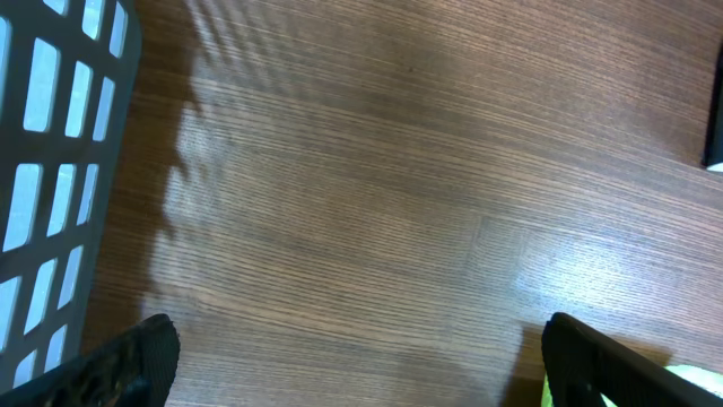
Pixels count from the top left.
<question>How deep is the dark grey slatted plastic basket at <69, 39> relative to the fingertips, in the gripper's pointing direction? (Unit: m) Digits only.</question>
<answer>0.075</answer>
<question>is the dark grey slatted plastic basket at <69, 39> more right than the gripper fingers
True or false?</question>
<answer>False</answer>
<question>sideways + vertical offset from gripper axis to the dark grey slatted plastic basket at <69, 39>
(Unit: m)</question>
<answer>left 0.107 / up 0.068</answer>
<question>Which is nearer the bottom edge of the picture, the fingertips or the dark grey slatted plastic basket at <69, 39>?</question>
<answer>The fingertips</answer>
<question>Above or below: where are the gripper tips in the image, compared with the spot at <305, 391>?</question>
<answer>Above</answer>
